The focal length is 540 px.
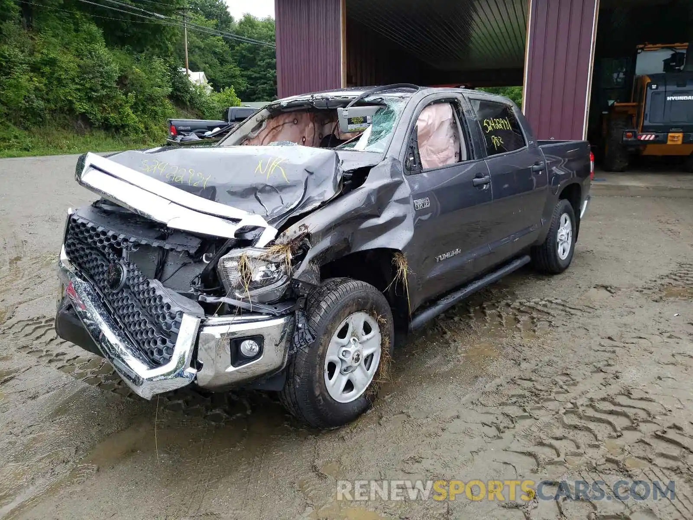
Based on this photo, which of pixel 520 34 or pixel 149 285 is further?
pixel 520 34

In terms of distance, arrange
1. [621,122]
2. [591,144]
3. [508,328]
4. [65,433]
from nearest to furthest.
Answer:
[65,433] → [508,328] → [621,122] → [591,144]

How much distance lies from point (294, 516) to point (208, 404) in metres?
1.08

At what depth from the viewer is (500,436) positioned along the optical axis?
112 inches

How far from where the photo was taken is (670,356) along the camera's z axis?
12.2 ft

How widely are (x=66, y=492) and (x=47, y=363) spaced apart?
59.2 inches

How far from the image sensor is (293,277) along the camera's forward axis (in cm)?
258

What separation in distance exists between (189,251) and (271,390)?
2.65 feet

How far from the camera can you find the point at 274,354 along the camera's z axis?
254cm

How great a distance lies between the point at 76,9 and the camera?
93.8 ft

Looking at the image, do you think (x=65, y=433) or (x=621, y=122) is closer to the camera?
(x=65, y=433)

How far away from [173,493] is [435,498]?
1.20m

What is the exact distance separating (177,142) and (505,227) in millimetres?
2834

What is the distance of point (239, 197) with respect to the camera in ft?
9.33

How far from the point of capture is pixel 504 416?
3037 millimetres

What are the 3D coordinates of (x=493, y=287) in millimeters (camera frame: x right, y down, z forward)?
(1438, 270, 5324)

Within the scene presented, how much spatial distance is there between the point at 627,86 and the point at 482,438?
15.3m

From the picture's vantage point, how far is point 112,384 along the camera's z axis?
136 inches

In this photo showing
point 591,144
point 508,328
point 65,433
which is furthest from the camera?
point 591,144

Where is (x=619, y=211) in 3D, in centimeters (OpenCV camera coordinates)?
(449, -80, 895)

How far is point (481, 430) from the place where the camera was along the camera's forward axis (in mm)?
2904

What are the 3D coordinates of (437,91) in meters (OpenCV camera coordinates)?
(0.67, -1.25, 4.02)

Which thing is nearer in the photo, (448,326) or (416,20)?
(448,326)
